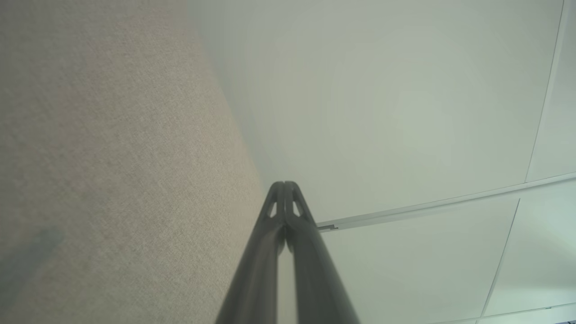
Q: The spot at (x=141, y=71) — depth?
A: I'd say 200 mm.
Q: How far is the spot at (x=378, y=287) from where the picture was taken?
A: The camera is 1110 mm from the spot at (x=378, y=287).
Q: What distance separates the spot at (x=406, y=114) from the camera?
A: About 715 mm from the camera.
Q: does the spot at (x=186, y=309) exceed 95 mm in distance from the camera
Reply YES or NO.
A: YES.
Q: Which one is more distant from the lens: the spot at (x=364, y=51) or the spot at (x=457, y=172)?
A: That would be the spot at (x=457, y=172).
Q: From the viewpoint of this shot, is the spot at (x=417, y=265) under 740 mm away? Reply YES or NO.
A: NO.
